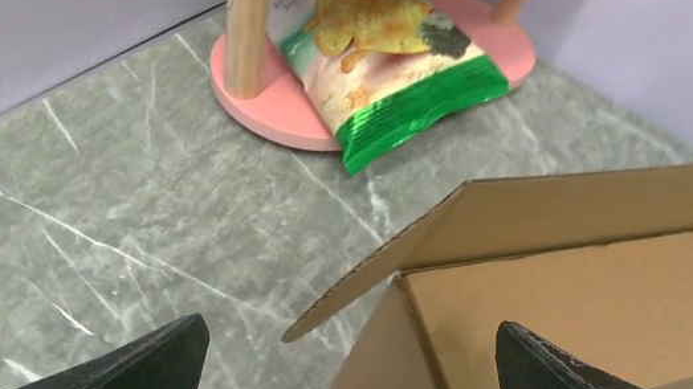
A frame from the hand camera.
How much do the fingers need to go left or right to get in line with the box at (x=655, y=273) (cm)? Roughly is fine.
12 cm to the right

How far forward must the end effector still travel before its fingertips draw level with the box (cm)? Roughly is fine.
5 cm

